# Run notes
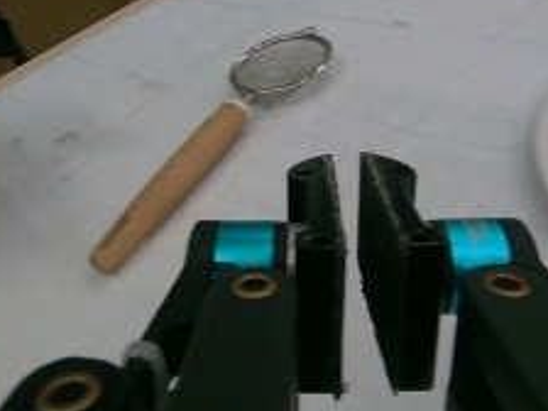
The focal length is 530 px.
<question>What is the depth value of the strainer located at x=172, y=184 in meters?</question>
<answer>0.282 m</answer>
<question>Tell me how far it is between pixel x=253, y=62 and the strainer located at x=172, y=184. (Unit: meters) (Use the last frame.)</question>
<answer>0.147 m</answer>
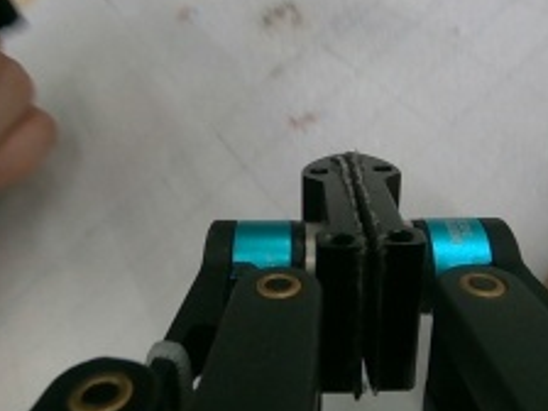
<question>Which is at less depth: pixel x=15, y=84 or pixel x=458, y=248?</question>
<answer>pixel x=458, y=248</answer>
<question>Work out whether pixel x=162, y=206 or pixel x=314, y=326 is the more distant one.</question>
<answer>pixel x=162, y=206</answer>
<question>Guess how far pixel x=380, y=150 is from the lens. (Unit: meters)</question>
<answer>0.151 m</answer>
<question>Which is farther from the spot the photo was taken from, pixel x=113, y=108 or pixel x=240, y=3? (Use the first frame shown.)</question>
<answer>pixel x=240, y=3</answer>
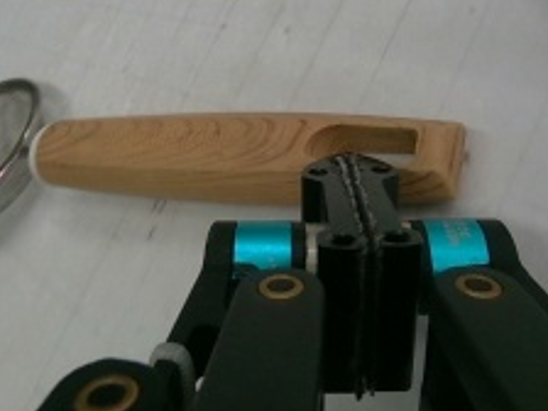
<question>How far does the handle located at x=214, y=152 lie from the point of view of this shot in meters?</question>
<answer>0.117 m</answer>
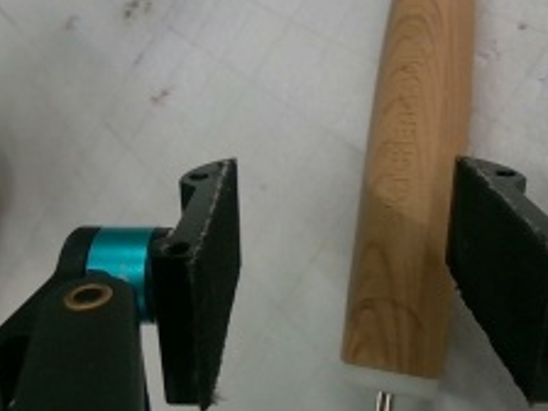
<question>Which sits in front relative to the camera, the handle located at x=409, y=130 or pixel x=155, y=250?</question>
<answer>pixel x=155, y=250</answer>
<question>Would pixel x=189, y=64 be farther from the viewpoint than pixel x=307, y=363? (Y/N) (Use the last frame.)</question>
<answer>Y</answer>
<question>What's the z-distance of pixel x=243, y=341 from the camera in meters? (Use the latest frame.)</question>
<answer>0.154 m</answer>
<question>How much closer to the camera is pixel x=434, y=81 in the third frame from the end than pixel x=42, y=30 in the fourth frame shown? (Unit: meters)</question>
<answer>0.128 m</answer>
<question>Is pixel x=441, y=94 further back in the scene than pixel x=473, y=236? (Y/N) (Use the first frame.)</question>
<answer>Y</answer>
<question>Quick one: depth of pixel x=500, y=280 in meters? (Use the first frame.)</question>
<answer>0.069 m</answer>
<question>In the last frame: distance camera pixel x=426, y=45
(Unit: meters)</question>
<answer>0.125 m</answer>
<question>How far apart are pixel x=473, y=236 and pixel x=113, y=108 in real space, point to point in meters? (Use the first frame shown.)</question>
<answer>0.373 m</answer>
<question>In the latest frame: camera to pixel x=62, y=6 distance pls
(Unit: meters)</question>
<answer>0.276 m</answer>
